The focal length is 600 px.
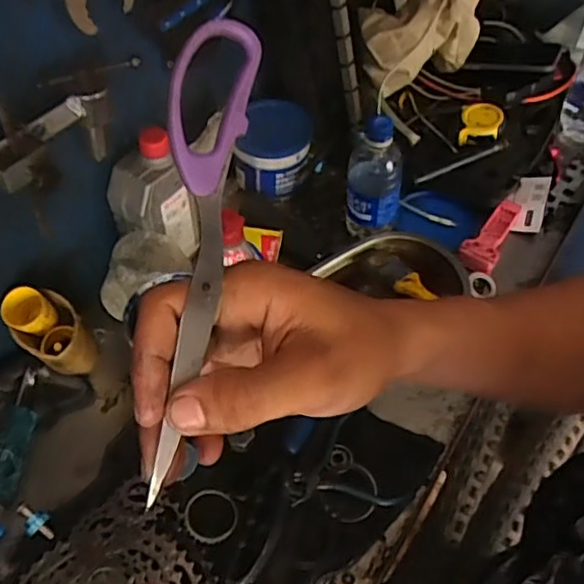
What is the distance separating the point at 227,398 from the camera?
9.25 inches

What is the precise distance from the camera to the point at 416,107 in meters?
0.844

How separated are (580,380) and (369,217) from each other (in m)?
0.386

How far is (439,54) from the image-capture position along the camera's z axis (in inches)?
33.11

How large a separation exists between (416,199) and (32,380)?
1.676ft

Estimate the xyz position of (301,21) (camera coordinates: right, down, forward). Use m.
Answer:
(0.011, -0.344, 0.763)

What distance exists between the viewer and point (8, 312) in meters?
0.574

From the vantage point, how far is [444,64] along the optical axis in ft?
2.796

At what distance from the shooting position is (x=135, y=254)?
2.146 ft

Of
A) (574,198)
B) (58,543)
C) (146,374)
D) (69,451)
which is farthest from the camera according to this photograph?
(574,198)

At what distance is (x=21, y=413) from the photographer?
0.582 m

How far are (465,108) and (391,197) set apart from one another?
0.194m

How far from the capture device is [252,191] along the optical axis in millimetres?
792

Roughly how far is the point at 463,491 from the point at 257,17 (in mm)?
649

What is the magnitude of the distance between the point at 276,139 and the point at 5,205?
37.7 cm

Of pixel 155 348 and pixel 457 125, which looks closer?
pixel 155 348

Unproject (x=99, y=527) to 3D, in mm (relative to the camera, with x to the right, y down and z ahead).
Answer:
(-171, 208, 530)

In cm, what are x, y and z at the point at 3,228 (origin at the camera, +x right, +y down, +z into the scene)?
(-26.4, -5.9, 55.0)

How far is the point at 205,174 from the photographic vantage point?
24.2 cm

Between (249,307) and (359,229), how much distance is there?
0.520 metres

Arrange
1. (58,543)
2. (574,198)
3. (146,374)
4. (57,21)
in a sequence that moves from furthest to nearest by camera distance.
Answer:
(574,198) → (58,543) → (57,21) → (146,374)

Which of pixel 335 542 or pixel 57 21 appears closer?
pixel 57 21
